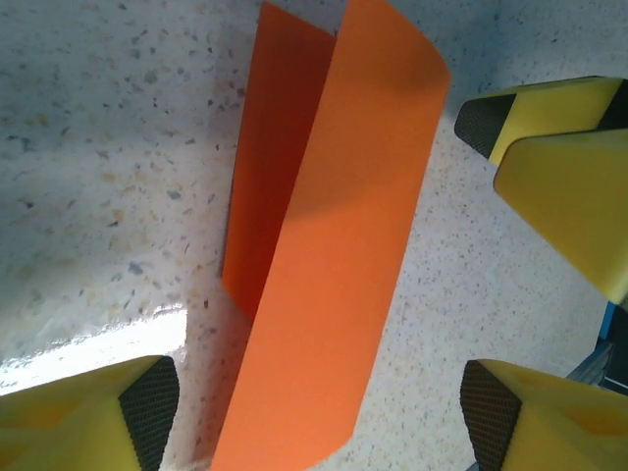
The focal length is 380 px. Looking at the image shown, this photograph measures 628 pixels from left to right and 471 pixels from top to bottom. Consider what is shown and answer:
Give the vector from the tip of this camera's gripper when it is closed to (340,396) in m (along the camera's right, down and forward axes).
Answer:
(0.011, 0.042, 0.086)

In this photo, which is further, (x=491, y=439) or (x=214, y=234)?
(x=214, y=234)

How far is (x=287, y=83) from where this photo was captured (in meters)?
0.136

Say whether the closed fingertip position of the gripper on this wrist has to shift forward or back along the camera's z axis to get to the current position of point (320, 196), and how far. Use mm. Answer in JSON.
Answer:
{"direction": "forward", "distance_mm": 32}

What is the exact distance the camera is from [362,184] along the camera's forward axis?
139 millimetres

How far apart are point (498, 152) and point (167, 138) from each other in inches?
5.34

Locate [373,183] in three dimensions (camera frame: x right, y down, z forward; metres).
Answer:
(0.022, -0.019, 0.144)

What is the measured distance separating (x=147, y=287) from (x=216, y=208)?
35mm

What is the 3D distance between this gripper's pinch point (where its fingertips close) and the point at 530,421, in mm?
46

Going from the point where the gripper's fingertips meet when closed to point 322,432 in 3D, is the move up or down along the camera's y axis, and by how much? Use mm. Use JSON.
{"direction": "down", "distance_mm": 59}

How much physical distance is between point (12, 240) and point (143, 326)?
0.046m

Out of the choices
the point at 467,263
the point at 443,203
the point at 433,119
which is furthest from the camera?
the point at 467,263

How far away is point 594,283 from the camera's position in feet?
0.281

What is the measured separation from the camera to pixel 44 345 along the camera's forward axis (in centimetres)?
11.1

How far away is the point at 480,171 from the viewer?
231 mm

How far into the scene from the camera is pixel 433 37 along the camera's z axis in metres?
0.177

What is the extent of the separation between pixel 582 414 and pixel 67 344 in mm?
132

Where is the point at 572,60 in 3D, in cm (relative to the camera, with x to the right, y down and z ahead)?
(18.4, -12.4, 26.8)

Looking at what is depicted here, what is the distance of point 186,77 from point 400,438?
252 mm

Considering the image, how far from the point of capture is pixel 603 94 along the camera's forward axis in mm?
153

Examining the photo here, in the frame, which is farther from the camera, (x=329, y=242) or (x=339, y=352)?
(x=339, y=352)

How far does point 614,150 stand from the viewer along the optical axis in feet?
0.262

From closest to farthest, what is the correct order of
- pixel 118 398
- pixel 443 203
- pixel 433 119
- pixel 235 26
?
pixel 118 398 → pixel 235 26 → pixel 433 119 → pixel 443 203

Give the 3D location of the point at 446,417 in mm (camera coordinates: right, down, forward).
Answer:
(103, 141, 292)

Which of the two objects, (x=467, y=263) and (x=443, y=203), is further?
(x=467, y=263)

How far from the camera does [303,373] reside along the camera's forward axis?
0.152 metres
